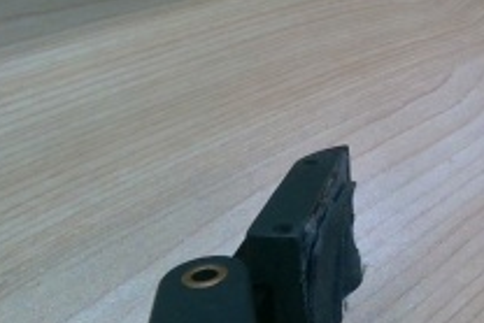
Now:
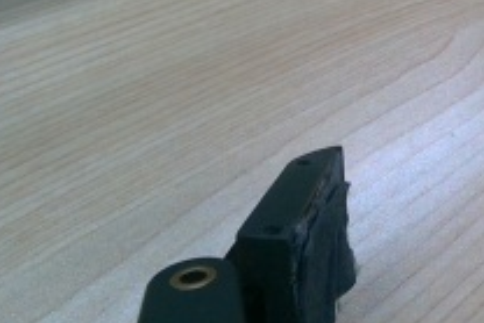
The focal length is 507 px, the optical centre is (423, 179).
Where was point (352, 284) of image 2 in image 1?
[358, 285]
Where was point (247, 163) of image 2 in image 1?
[265, 180]
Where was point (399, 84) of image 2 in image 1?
[402, 113]
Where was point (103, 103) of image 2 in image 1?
[135, 121]
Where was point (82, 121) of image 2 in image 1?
[116, 137]
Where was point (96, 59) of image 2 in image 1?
[129, 81]
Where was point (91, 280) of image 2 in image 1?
[122, 281]
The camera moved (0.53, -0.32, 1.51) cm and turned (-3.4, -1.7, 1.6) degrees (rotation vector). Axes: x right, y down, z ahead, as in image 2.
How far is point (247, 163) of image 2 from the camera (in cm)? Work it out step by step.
Match in image 1: (265, 180)
Lens distortion: small
With the camera's turn undone = (265, 180) rotated by (3.4, 1.7, -1.6) degrees = (281, 154)
Disparity in x = 281 - 247 = 34 px
Pixels from centre = 281 - 423 = -142 px
Depth = (focal length · move right - pixels from centre · move ahead) / disparity = (507 · 0.53 - (-142) · 1.51) / 34 = (268.71 - (-214.42)) / 34 = 483.13 / 34 = 14.2 cm
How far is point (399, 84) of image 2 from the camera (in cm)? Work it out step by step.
Match in image 1: (402, 113)
Lens distortion: small
With the camera's turn undone = (402, 113) rotated by (3.4, 1.7, -1.6) degrees = (415, 83)
Disparity in x = 415 - 399 = 16 px
Pixels from centre = 415 - 423 = -8 px
Depth = (focal length · move right - pixels from centre · move ahead) / disparity = (507 · 0.53 - (-8) · 1.51) / 16 = (268.71 - (-12.08)) / 16 = 280.79 / 16 = 17.5 cm
